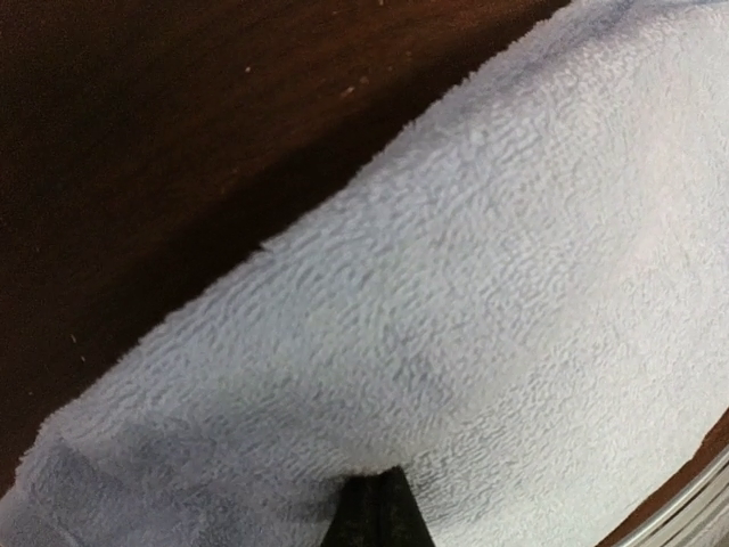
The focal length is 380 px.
estimated depth of the point at (423, 373) - 76 millimetres
the point at (341, 137) depth - 79 millimetres
Distance (the point at (423, 373), the point at (50, 357)) - 98 millimetres
